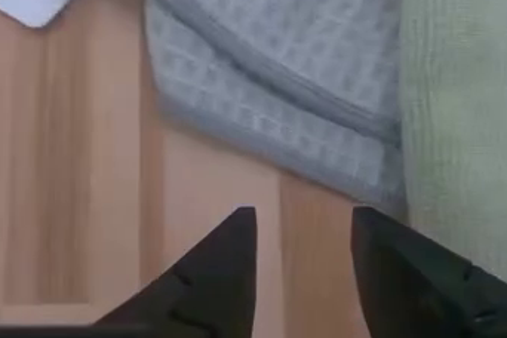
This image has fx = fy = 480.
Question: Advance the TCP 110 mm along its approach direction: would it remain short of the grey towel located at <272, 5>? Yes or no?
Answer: No

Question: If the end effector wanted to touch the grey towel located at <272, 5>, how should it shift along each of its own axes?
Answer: 6 mm left; 42 mm up; 64 mm forward

